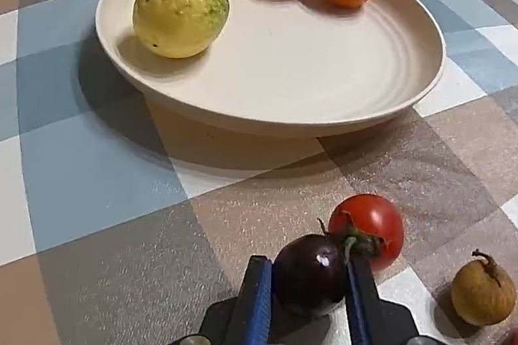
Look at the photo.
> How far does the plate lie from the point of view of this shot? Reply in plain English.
22 cm from the camera.
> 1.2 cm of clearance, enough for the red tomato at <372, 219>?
No.
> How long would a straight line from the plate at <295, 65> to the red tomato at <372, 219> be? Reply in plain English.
Estimated: 11 cm.
